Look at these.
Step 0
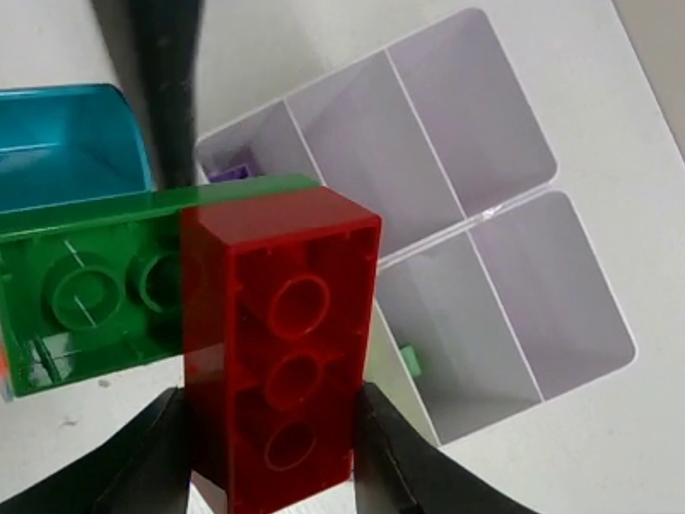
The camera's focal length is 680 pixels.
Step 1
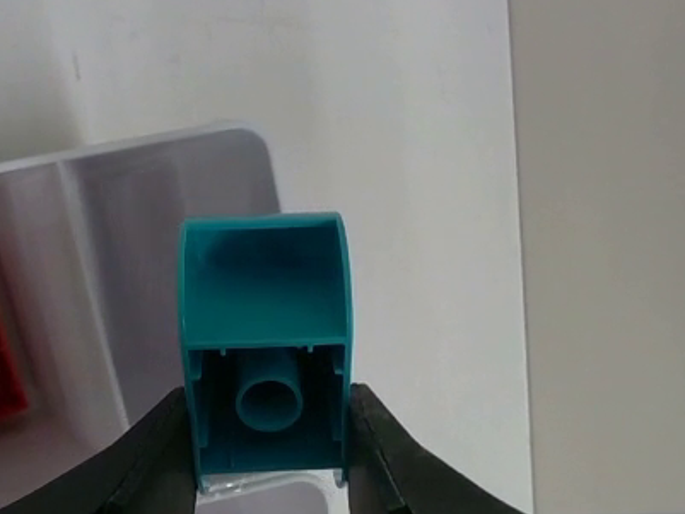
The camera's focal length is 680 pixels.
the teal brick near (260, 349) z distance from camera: 12.8 cm
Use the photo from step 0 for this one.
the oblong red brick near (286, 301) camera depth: 12.0 cm
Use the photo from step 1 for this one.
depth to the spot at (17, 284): 22.5 cm
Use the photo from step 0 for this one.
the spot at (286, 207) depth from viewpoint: 12.4 cm
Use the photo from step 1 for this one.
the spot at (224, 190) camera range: 18.8 cm
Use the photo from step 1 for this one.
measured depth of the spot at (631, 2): 36.5 cm
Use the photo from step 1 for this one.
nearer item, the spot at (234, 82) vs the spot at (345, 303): the spot at (345, 303)
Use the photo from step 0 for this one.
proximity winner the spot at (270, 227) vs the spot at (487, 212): the spot at (270, 227)
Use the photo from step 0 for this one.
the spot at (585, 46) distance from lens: 55.5 cm
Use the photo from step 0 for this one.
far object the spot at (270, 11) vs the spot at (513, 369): the spot at (270, 11)
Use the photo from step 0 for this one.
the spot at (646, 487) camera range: 48.8 cm
